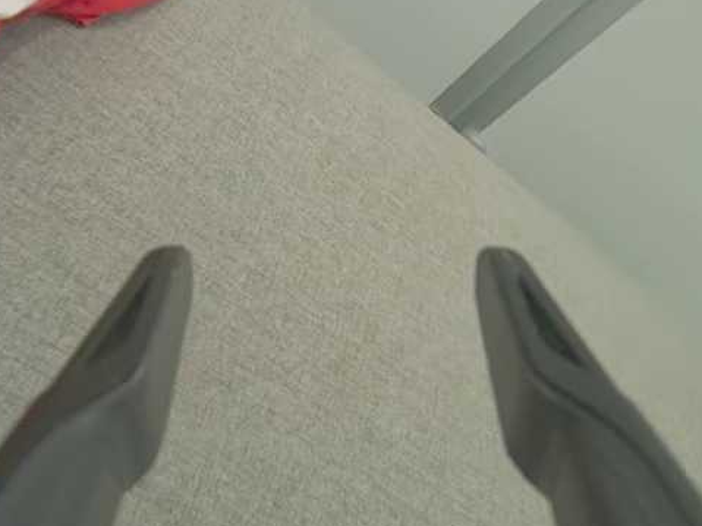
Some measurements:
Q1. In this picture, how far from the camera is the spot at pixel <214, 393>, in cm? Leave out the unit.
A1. 20.1

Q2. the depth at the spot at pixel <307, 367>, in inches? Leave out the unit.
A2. 9.0

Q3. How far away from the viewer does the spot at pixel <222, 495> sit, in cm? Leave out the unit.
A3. 18.8

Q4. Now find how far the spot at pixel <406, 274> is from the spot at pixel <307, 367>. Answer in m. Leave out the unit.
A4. 0.078

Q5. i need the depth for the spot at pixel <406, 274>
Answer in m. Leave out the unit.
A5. 0.292

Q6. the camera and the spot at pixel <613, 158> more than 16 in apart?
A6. Yep.

